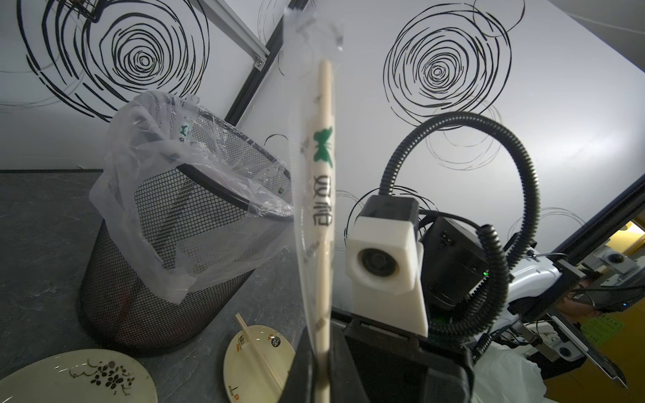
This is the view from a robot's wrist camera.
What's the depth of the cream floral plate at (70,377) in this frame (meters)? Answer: 0.245
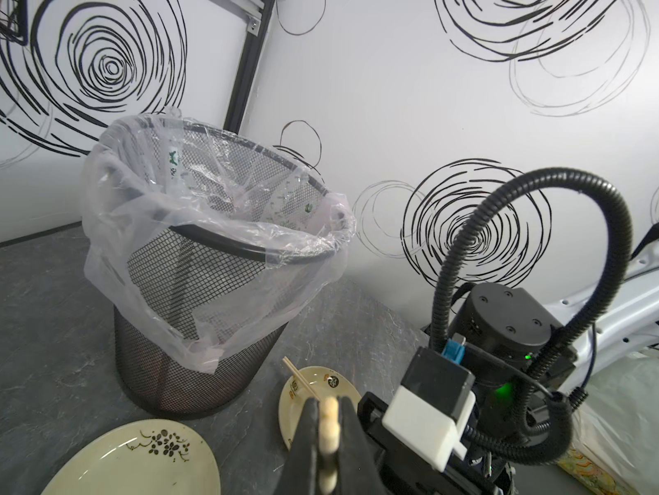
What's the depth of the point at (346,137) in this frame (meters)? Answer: 0.683
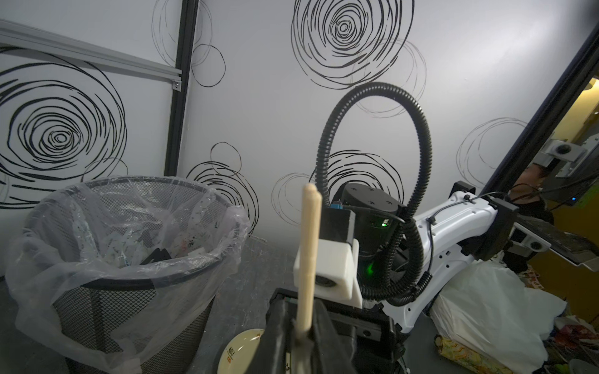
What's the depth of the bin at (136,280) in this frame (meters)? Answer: 0.202
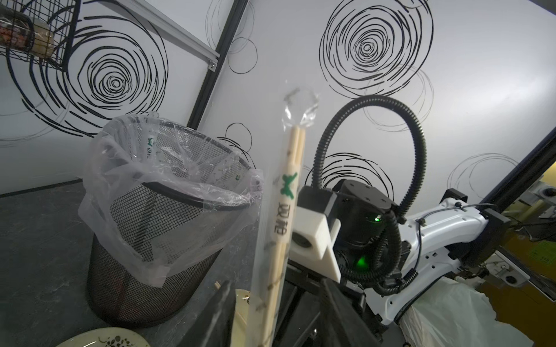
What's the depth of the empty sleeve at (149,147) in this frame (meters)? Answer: 0.331
